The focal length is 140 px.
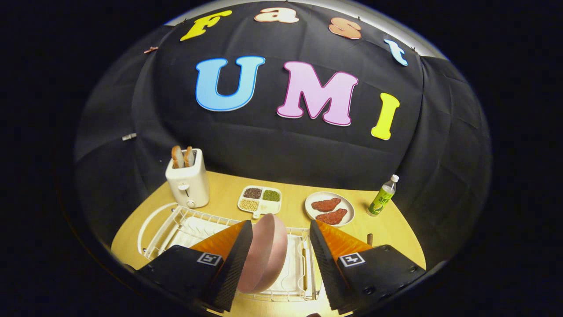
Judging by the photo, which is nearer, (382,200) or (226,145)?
(382,200)

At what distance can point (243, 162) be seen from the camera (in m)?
0.658

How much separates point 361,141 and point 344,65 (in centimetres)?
43.8

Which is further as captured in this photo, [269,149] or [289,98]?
[269,149]

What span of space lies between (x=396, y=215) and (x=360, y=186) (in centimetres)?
33.3

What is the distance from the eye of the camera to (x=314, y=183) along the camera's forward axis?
2.420 feet

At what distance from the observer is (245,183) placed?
58.2 centimetres

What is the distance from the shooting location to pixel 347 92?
52.3 cm

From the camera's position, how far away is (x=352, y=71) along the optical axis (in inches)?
18.60

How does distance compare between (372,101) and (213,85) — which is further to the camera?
(372,101)

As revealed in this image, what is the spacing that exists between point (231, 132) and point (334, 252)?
2.034 ft

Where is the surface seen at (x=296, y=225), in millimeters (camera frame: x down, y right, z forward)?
(225, 37, 423)

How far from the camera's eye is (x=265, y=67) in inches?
18.00

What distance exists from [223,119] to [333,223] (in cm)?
63.2

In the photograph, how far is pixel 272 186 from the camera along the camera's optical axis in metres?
0.592

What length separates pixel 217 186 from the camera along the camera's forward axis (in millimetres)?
529

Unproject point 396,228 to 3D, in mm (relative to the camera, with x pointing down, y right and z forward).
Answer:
(303, 457, 400)

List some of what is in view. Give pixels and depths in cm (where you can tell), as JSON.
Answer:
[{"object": "green bottle", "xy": [382, 195], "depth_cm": 43.3}, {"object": "yellow worktop", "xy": [387, 229], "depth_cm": 40.4}, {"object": "white dish rack", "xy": [184, 224], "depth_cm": 32.0}, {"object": "pink plate", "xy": [266, 253]}, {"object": "toaster", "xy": [188, 182], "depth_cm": 34.4}]
